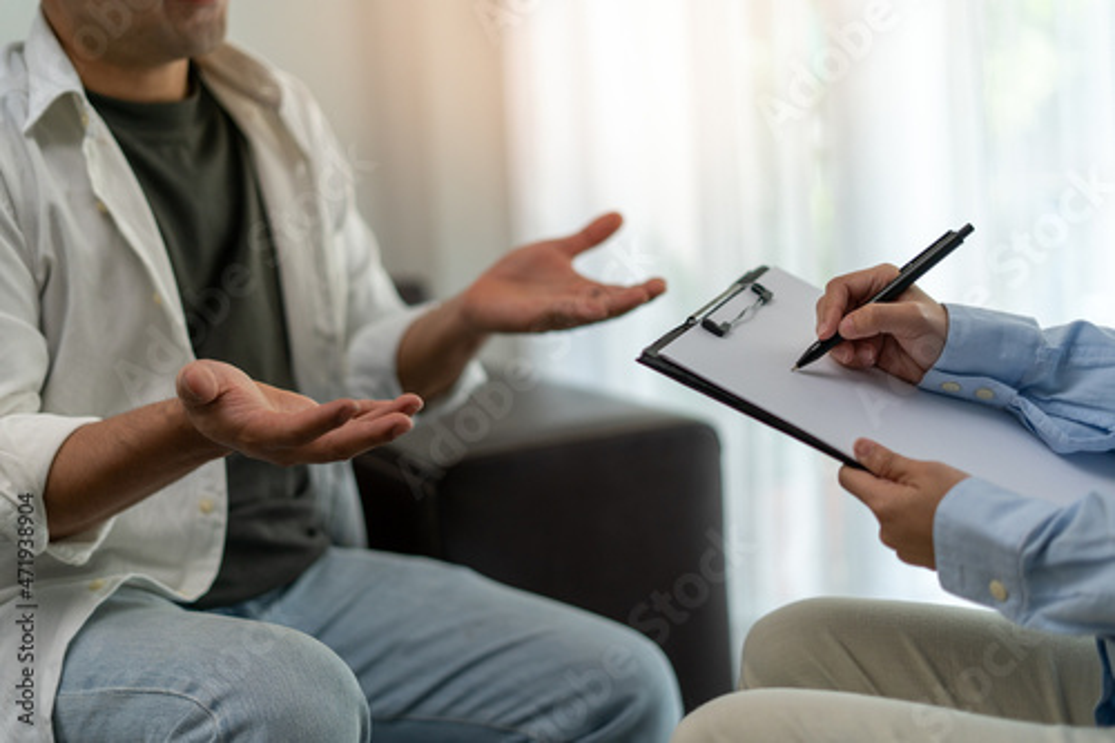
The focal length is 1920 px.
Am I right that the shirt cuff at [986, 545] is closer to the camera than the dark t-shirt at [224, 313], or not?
Yes
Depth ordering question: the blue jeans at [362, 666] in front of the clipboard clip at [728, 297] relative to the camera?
No
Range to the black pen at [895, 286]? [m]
Approximately 1.30 metres
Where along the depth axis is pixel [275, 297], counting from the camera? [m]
Approximately 1.69 metres
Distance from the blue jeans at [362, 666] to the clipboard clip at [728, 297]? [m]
Approximately 0.45 metres
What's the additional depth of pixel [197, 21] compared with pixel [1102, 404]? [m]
Approximately 0.25 metres
